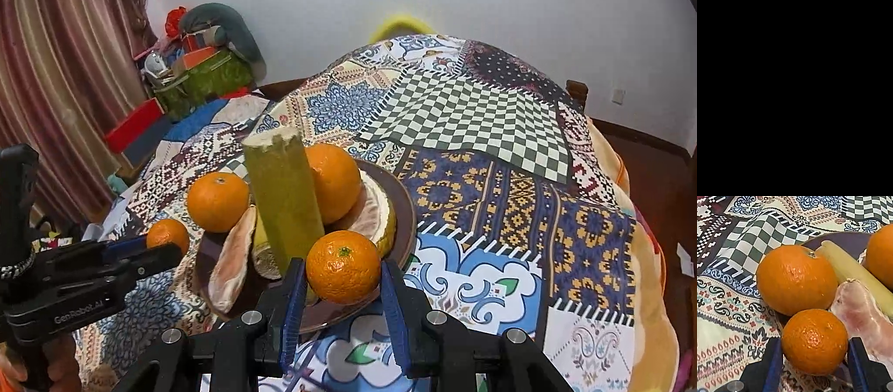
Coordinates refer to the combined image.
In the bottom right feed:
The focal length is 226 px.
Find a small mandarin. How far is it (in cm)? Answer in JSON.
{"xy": [814, 341], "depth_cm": 10.9}
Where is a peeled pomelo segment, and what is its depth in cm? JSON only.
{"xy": [885, 337], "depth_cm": 15.4}
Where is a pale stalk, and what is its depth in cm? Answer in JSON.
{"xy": [863, 279], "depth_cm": 18.7}
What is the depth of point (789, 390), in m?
0.149
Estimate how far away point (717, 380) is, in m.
0.143
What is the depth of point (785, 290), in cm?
15.2
